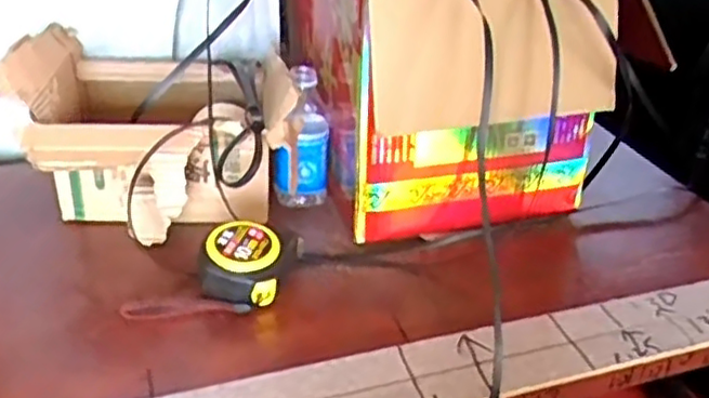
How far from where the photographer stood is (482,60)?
0.684m

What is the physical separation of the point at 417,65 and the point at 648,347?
363mm

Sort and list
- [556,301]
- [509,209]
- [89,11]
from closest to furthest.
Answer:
[556,301]
[509,209]
[89,11]

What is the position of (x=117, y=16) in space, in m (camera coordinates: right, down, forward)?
(-0.301, -0.232, 0.938)

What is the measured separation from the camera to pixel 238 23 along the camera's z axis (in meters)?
0.968

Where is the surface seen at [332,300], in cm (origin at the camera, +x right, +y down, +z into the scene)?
(-2.2, 10.2, 74.6)

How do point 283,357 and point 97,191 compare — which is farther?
point 97,191

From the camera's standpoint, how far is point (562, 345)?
2.218 feet

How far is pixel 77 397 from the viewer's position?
2.002ft

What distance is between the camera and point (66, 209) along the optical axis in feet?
2.666

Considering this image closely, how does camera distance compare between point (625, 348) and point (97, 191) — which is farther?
point (97, 191)

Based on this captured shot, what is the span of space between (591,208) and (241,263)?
16.92 inches

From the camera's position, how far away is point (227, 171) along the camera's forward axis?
81.1 cm

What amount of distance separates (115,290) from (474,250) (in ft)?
1.220

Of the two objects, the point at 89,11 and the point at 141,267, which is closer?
the point at 141,267

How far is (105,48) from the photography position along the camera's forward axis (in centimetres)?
95.4

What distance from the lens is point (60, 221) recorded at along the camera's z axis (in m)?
0.818

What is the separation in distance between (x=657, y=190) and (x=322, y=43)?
1.453 feet

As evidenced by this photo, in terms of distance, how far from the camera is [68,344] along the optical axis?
2.166ft

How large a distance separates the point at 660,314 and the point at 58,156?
61.1 cm

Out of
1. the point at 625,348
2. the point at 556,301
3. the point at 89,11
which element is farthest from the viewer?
the point at 89,11

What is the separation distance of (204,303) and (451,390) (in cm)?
24.6

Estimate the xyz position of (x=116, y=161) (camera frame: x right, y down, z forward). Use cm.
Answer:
(-23.1, -3.6, 71.7)
